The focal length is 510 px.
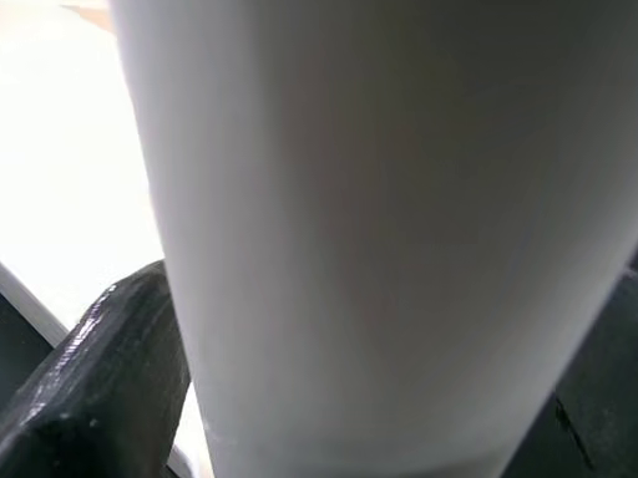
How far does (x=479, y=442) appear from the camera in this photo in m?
0.068

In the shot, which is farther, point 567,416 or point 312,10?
point 567,416

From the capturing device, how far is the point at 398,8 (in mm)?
43

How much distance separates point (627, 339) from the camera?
0.224 feet

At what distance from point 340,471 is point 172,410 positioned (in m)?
0.024

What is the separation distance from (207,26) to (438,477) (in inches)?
2.40

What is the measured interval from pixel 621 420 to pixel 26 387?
0.250 feet

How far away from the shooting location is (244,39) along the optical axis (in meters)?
0.048

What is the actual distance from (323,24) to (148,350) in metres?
0.046

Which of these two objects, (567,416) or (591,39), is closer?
(591,39)

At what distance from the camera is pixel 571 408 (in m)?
0.075

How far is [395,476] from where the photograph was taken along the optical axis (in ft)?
0.209

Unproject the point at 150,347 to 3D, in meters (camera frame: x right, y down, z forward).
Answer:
(-0.022, 0.014, 0.066)

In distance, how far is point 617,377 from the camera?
6.9 cm

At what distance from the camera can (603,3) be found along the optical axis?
0.044 m

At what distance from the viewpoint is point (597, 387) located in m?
0.071

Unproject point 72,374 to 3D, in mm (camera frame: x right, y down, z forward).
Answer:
(-29, 16, 60)

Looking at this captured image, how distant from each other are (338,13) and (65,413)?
5.2 centimetres

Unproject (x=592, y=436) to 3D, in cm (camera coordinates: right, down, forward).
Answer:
(3.9, 2.8, 7.3)
